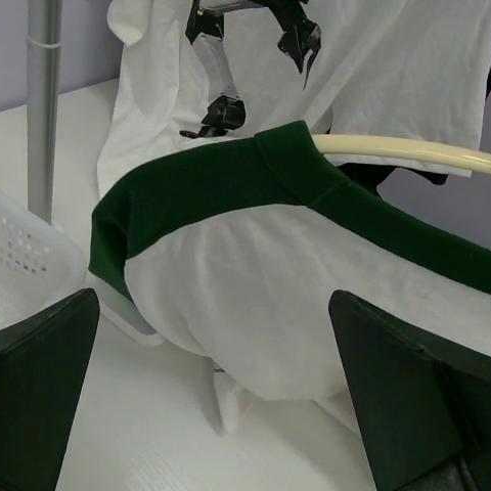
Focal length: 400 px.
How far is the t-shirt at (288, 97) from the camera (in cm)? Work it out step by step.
Physical size ≈ 48.9 cm
Endpoints: (118, 97), (484, 97)
Apparent size = 484 - 118 = 366 px
Distance = focal length * physical size / apparent size = 400 * 48.9 / 366 = 53.4 cm
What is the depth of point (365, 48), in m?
0.425
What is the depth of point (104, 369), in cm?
41.8
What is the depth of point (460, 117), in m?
0.408
